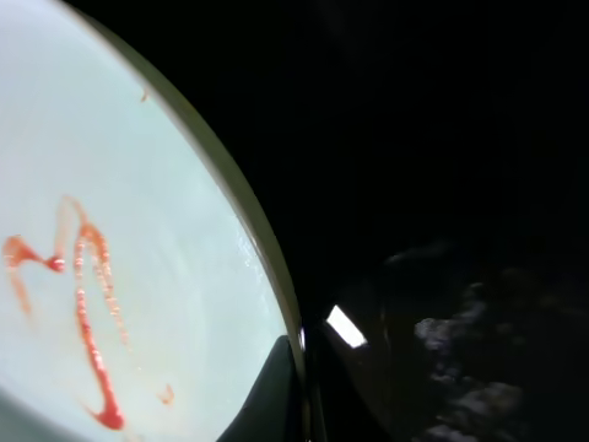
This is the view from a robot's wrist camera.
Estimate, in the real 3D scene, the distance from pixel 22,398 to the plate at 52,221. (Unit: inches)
The estimated distance from the plate at 52,221 to pixel 22,398 is 3.4 inches.
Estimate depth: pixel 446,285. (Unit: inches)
Pixel 446,285 appears at a camera distance of 4.1 inches.
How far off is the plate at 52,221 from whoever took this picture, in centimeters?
The depth of the plate at 52,221 is 10.9 centimeters.
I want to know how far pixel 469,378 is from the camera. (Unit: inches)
Pixel 469,378 has a depth from the camera of 4.5 inches.
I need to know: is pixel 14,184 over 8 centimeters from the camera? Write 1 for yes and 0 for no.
1
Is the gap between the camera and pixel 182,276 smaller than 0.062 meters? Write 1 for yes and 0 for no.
0
